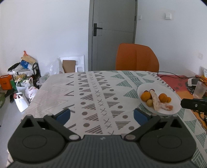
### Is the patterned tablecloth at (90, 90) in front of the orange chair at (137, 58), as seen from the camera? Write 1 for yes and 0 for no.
1

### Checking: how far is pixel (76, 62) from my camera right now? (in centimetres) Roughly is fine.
166 centimetres

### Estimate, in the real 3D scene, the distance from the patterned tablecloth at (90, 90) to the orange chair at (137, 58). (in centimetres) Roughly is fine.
66 centimetres

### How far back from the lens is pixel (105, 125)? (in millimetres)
263 millimetres

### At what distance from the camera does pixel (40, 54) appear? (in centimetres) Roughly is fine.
144 centimetres

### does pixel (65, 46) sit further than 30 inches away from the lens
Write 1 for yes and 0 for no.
1

